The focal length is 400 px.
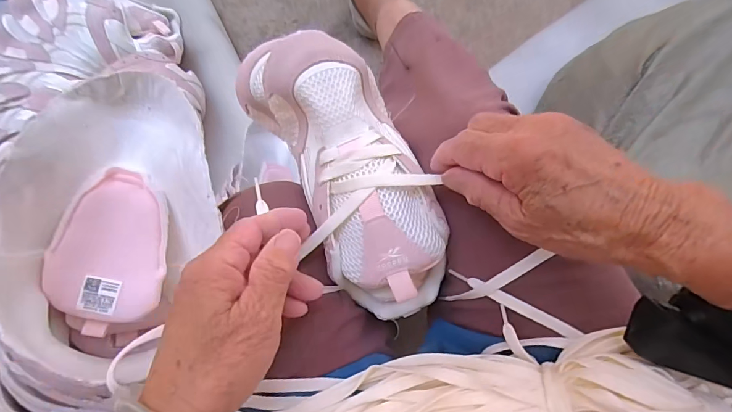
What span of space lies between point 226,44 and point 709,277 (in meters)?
0.672

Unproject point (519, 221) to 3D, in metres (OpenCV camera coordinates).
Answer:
(0.084, 0.009, 0.218)

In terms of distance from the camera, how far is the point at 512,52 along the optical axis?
669 mm

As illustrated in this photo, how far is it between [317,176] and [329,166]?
0.042 ft

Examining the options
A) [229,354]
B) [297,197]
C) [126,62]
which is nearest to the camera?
[229,354]

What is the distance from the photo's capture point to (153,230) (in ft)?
0.969

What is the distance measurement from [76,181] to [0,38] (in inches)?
19.42

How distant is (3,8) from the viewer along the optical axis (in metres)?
0.583

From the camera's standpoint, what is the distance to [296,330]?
11.30 inches

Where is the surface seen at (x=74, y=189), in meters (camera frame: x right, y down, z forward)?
(-0.202, -0.012, 0.276)

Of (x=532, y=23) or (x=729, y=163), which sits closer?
(x=729, y=163)

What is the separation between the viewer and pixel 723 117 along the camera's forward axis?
1.432ft

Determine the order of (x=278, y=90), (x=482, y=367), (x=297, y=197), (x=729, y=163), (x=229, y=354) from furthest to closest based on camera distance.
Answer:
1. (x=729, y=163)
2. (x=297, y=197)
3. (x=278, y=90)
4. (x=482, y=367)
5. (x=229, y=354)

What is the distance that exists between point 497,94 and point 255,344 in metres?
0.290

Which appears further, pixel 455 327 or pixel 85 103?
pixel 455 327

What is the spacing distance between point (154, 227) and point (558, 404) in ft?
0.950

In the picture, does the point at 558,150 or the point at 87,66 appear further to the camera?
the point at 87,66

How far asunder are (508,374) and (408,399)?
64 millimetres

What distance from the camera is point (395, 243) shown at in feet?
0.872

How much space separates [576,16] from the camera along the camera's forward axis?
661 mm

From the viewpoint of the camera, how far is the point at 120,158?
294 millimetres

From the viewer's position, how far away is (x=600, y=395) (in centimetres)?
20.7

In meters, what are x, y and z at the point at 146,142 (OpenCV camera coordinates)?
(-0.164, -0.048, 0.298)
